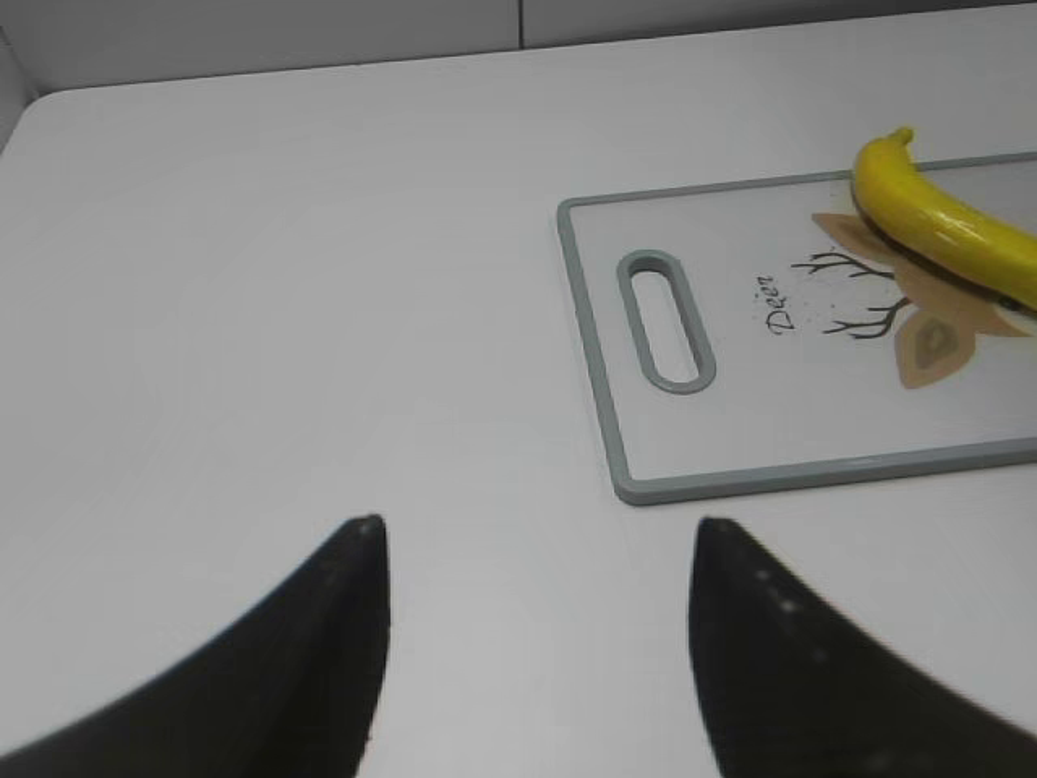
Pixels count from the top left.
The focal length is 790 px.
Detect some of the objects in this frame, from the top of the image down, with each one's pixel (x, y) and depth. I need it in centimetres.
- yellow banana: [982, 250], 43.8 cm
- white cutting board: [841, 357], 43.0 cm

